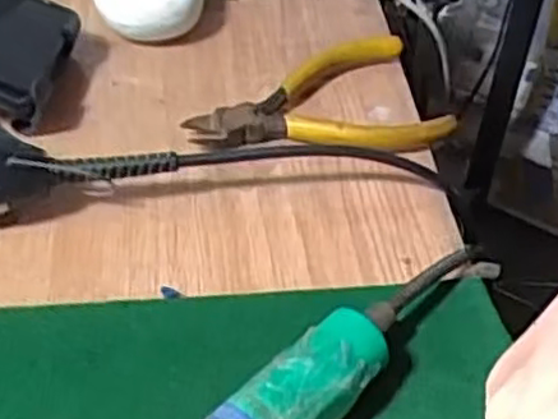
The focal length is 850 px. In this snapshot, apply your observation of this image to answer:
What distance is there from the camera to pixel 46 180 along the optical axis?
335mm

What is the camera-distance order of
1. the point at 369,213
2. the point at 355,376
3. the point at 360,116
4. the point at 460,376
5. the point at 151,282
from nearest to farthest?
1. the point at 355,376
2. the point at 460,376
3. the point at 151,282
4. the point at 369,213
5. the point at 360,116

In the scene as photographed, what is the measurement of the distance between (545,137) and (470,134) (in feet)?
0.423

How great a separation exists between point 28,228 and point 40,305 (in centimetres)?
4.2

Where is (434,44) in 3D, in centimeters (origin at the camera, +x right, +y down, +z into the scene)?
(9.8, -10.4, 52.8)

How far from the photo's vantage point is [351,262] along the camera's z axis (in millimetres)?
338

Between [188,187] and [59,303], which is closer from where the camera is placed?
[59,303]

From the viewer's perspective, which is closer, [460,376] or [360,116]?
[460,376]

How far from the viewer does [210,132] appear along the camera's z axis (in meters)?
0.388

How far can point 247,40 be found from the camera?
452mm

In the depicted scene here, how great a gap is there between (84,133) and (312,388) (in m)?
0.187

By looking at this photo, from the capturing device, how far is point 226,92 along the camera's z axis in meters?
0.419

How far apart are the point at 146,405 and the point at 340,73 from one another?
0.687 feet

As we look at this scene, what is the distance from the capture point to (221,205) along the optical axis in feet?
1.181

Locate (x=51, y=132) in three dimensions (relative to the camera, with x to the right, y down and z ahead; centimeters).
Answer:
(-9.9, -3.4, 38.5)

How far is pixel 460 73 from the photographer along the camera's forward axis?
1.506 m

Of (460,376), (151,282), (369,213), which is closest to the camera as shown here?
(460,376)

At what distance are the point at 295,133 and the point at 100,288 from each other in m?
0.115

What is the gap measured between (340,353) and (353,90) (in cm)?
18.4

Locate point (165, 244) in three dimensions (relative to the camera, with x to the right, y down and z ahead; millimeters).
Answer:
(-45, 14, 343)

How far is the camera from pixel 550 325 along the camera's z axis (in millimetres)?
215

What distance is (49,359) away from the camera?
0.300 metres

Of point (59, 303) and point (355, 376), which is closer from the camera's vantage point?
point (355, 376)
